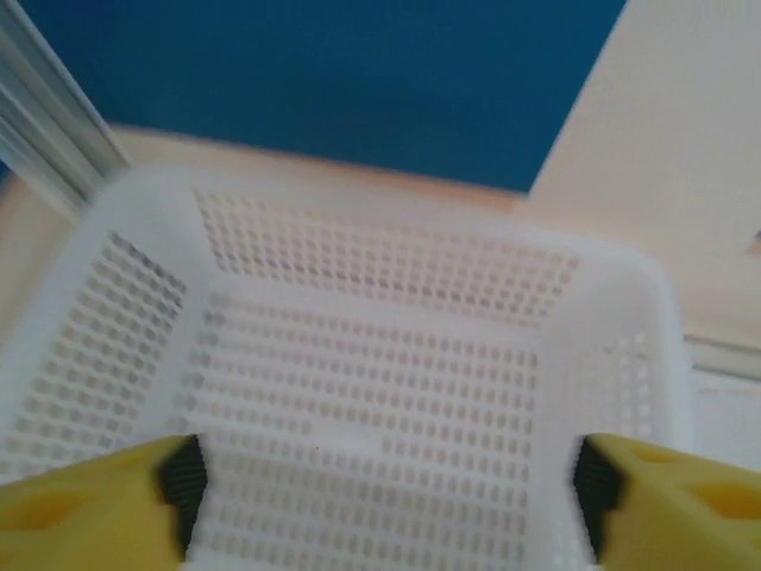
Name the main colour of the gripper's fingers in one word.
yellow
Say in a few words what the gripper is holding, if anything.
nothing
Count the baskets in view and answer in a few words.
one basket
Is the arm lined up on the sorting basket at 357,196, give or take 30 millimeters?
Yep.
